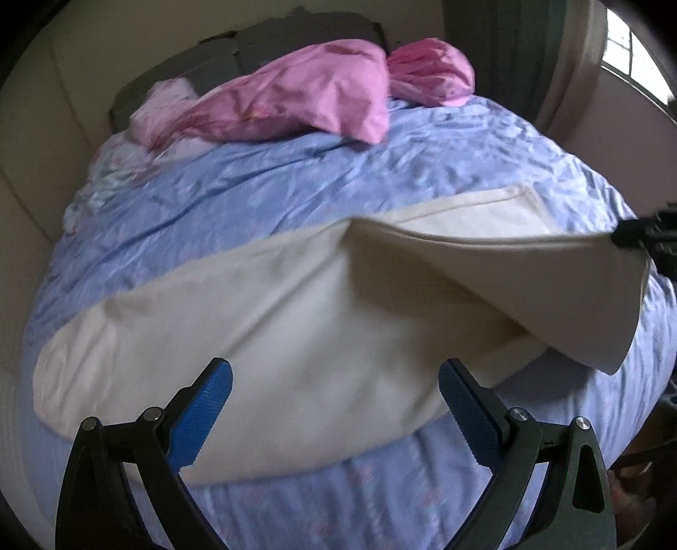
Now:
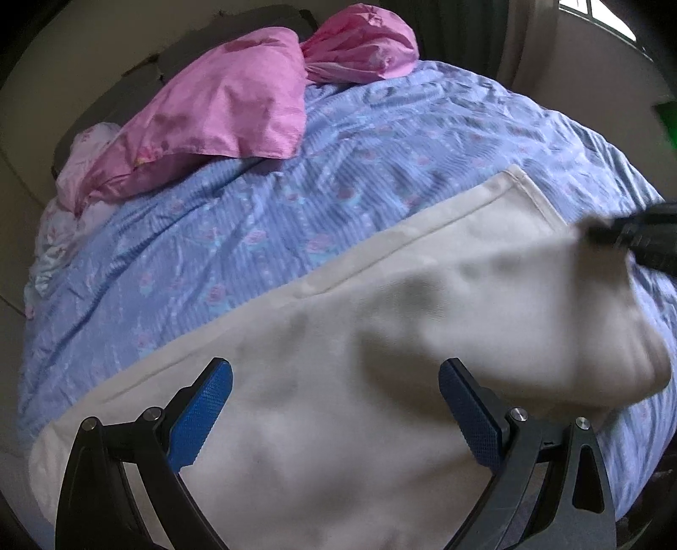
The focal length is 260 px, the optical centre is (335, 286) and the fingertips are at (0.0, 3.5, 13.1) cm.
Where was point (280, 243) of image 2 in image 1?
[372, 193]
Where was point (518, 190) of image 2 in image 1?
[525, 196]
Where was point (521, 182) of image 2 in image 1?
[528, 192]
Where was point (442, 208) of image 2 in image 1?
[476, 195]
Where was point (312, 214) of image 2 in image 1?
[395, 182]
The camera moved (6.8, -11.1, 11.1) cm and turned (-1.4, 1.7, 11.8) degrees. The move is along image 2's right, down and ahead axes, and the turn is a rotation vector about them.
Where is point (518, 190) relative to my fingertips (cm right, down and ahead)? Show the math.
Match in image 1: (525, 196)
Lens distortion: too large to triangulate
Depth by eye ≈ 21.5 cm
Right of the camera ≈ 19.8 cm
Down from the camera ≈ -10.4 cm
Offset = (right, down, depth) − fingertips = (19.8, -10.4, 21.5) − (0.0, 3.5, 13.1) = (19.8, -13.9, 8.4) cm
Would the fingertips close on that exact spot? no
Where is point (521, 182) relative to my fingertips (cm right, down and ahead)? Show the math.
Match in image 1: (528, 192)
Lens distortion: too large to triangulate
Depth by eye ≈ 21.6 cm
Right of the camera ≈ 20.5 cm
Down from the camera ≈ -11.5 cm
Offset = (right, down, depth) − fingertips = (20.5, -11.5, 21.6) − (0.0, 3.5, 13.1) = (20.5, -15.0, 8.5) cm
Would the fingertips close on that exact spot? no
